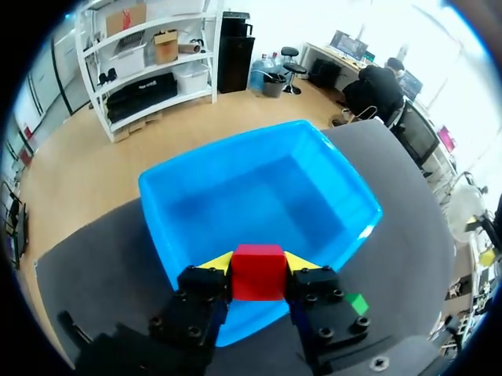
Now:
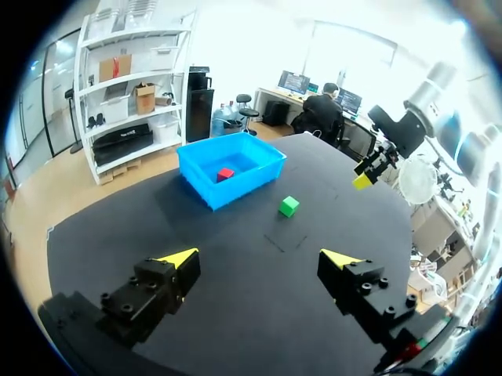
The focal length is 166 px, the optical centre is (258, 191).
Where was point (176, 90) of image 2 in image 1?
[208, 36]
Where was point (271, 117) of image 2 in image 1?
[318, 76]
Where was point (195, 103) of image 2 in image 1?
[231, 51]
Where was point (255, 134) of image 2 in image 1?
[299, 92]
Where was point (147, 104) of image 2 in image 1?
[167, 53]
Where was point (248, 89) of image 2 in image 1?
[295, 43]
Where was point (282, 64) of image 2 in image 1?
[337, 23]
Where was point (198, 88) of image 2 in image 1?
[235, 35]
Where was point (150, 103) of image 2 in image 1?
[173, 51]
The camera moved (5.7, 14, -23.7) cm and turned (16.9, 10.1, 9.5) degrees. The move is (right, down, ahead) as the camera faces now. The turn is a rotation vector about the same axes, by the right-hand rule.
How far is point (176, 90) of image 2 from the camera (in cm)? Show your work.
In image 1: (208, 36)
Lens distortion: too large to triangulate
Depth by eye ≈ 152.9 cm
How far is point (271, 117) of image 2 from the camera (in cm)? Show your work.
In image 1: (318, 76)
Lens distortion: too large to triangulate
Depth by eye ≈ 279.2 cm
